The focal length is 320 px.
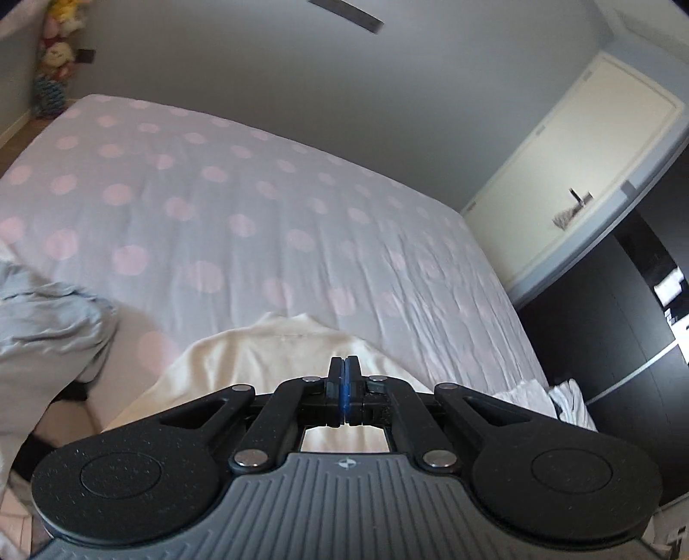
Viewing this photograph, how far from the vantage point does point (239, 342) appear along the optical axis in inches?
19.34

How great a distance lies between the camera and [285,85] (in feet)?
4.871

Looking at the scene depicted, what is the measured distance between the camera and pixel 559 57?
1.433m

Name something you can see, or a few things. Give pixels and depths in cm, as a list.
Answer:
- dotted bed (241, 207): 68.9 cm

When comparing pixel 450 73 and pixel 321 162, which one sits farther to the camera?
pixel 450 73

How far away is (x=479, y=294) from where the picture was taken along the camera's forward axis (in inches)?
40.57

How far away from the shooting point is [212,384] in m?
0.426

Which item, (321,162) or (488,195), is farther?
(488,195)

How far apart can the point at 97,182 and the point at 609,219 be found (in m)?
2.428

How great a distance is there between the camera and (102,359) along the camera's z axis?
338 mm

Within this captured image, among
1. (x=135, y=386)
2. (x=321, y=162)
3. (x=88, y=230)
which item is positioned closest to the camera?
(x=135, y=386)

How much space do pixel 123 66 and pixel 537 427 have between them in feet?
6.699

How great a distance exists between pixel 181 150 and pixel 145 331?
1.731ft

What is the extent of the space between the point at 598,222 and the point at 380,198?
1.596 m

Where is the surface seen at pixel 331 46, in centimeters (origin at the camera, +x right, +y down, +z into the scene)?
(-6.0, -128.7, 135.6)

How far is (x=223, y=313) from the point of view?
0.509 meters

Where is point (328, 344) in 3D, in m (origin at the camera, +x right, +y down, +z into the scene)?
(-0.026, 0.102, 0.583)

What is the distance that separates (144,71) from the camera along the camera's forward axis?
1185mm
